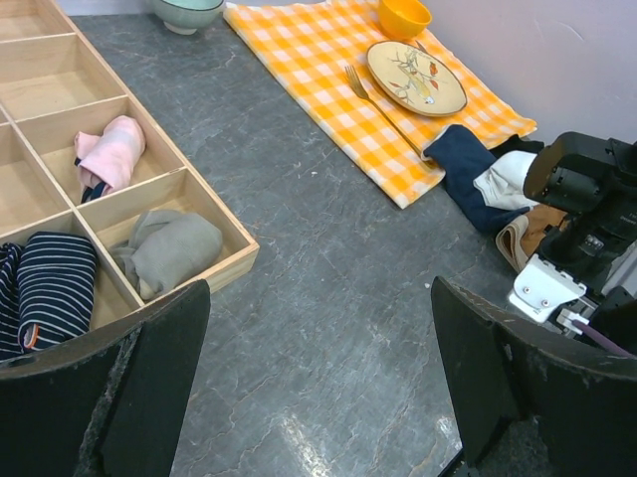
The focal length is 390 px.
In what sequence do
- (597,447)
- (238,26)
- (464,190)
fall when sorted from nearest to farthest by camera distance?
(597,447), (464,190), (238,26)

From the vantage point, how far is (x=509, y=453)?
0.088m

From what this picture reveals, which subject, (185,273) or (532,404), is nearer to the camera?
(532,404)

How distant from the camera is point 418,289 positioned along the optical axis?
1.538ft

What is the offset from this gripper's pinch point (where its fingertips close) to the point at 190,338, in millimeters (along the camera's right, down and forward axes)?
(-42, 14, -21)

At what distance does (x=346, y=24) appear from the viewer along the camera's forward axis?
2.449 ft

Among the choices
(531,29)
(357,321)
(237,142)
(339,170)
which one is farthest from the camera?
(531,29)

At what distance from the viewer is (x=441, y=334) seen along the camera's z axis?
5.39 inches

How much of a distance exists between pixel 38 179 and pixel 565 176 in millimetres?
493

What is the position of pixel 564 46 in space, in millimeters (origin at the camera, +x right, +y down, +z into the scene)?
(443, -358, 710)

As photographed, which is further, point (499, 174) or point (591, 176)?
point (499, 174)

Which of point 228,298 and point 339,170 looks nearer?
point 228,298

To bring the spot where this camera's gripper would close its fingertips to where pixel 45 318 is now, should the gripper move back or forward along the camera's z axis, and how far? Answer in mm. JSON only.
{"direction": "forward", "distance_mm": 121}

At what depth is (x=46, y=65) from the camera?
1.430ft

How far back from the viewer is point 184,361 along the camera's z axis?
0.404 feet

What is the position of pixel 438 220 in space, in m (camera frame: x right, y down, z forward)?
(0.160, -0.028, 0.546)

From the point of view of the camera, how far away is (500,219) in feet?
1.843

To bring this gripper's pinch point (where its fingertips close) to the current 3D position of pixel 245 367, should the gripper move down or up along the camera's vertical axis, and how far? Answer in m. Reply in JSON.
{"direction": "down", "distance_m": 0.097}

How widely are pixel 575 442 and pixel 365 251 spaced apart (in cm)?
40.8

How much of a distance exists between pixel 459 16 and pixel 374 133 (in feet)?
1.470

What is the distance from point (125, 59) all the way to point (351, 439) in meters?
0.533

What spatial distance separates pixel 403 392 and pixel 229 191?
0.290m

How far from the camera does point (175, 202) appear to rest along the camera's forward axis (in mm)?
410

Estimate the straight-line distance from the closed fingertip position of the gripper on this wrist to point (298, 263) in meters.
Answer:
0.283

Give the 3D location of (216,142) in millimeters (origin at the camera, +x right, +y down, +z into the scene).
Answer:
(-134, -122, 484)

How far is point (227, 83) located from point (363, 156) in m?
0.218

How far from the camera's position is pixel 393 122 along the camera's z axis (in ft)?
2.053
